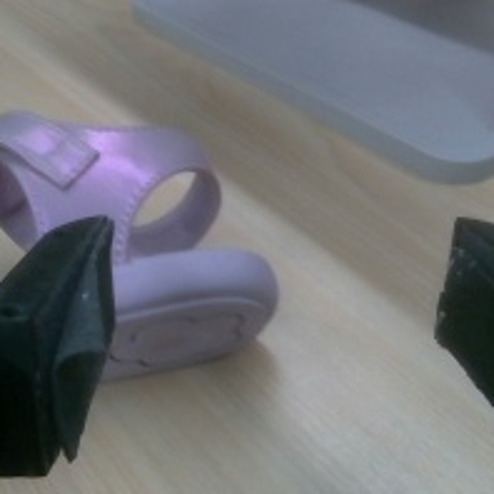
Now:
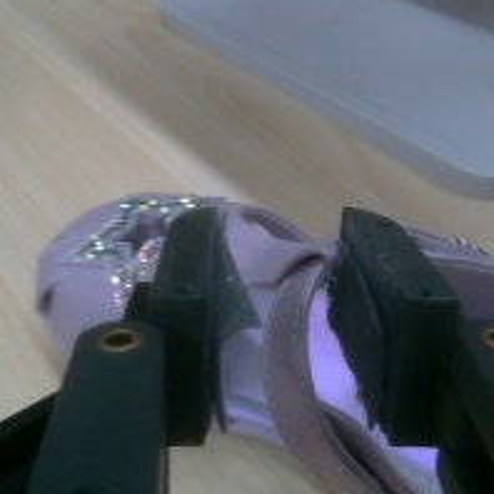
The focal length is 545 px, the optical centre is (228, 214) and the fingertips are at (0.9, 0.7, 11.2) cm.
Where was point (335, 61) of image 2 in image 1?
[307, 59]
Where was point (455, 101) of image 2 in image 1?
[419, 96]
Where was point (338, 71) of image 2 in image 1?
[310, 67]
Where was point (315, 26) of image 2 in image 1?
[287, 27]
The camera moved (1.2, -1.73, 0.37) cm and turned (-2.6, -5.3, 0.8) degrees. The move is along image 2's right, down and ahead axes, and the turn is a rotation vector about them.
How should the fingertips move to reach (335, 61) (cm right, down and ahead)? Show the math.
Same point in image 1: (307, 59)
Lens distortion: small
With the camera's turn undone = (307, 59) rotated by (2.6, 5.3, -0.8) degrees = (358, 27)
Disparity in y = 27 - 61 = -34 px
Pixels from centre = 27 - 214 = -187 px
Depth = (focal length * move down - pixels from centre * move ahead) / disparity = (545 * (-1.73) - (-187) * 0.37) / (-34) = (-942.85 - (-69.19)) / (-34) = -873.66 / (-34) = 25.7 cm
Right of the camera = (x - centre x) * depth / focal length = (335 - 228) * 25.7 / 545 = 5.0 cm
Down from the camera = (y - centre y) * depth / focal length = (61 - 214) * 25.7 / 545 = -7.2 cm
Offset = (right, down, depth) - fingertips = (5.0, -7.2, 25.7) - (0.9, 0.7, 11.2) = (4.1, -7.9, 14.5) cm
Would closing now pinch that exact spot? no
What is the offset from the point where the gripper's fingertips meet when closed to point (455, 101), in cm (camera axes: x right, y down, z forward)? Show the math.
Same point in image 1: (419, 96)
Lens distortion: small
With the camera's turn undone = (419, 96) rotated by (2.6, 5.3, -0.8) degrees = (478, 62)
Disparity in y = 62 - 101 = -39 px
Pixels from centre = 62 - 214 = -152 px
Depth = (focal length * move down - pixels from centre * move ahead) / disparity = (545 * (-1.73) - (-152) * 0.37) / (-39) = (-942.85 - (-56.24)) / (-39) = -886.61 / (-39) = 22.7 cm
Right of the camera = (x - centre x) * depth / focal length = (455 - 228) * 22.7 / 545 = 9.5 cm
Down from the camera = (y - centre y) * depth / focal length = (101 - 214) * 22.7 / 545 = -4.7 cm
Offset = (right, down, depth) - fingertips = (9.5, -4.7, 22.7) - (0.9, 0.7, 11.2) = (8.6, -5.4, 11.5) cm
Would closing now pinch that exact spot? no
